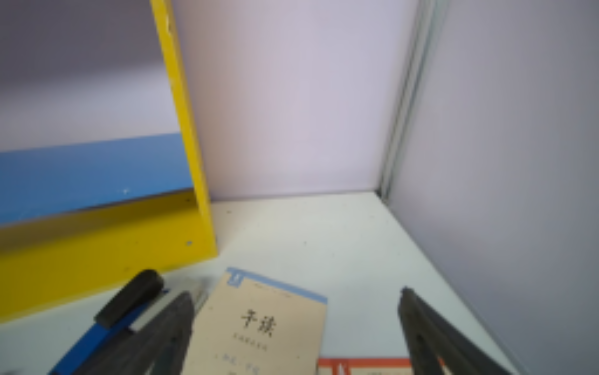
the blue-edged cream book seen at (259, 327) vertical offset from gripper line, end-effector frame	172 millimetres down
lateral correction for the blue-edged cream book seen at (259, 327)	left
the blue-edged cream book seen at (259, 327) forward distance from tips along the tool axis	93 millimetres
